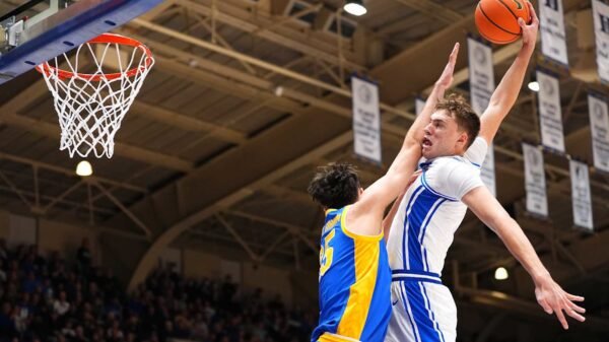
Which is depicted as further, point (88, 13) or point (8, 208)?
point (8, 208)

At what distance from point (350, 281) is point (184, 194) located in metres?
20.2

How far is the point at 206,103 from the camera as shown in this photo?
23094 millimetres

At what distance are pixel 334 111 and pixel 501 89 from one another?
50.3ft

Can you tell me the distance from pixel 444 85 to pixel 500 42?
29.5 inches

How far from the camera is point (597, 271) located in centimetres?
3219

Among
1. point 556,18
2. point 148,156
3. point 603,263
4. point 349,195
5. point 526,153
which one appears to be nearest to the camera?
point 349,195

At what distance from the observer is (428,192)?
19.0ft

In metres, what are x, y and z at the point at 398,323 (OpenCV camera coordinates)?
(0.48, 0.78, 5.87)

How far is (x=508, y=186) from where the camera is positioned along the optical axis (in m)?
26.9

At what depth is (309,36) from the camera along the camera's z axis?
21609 mm

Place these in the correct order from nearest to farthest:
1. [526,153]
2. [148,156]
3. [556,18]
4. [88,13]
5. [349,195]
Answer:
1. [349,195]
2. [88,13]
3. [556,18]
4. [526,153]
5. [148,156]

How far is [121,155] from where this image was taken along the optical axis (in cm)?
2478

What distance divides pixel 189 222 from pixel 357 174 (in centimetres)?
1975

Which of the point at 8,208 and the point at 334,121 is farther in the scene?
the point at 8,208

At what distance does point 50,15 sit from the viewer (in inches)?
323

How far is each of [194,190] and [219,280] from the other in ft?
15.7

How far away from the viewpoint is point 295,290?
3244 cm

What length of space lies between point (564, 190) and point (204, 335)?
9.67 metres

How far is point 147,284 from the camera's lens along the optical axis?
2720 centimetres

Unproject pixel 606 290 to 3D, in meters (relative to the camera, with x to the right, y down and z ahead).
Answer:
(9.98, 3.96, 37.66)

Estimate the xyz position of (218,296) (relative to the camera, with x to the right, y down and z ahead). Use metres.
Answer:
(-2.15, 3.16, 28.59)

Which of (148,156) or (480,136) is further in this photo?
(148,156)
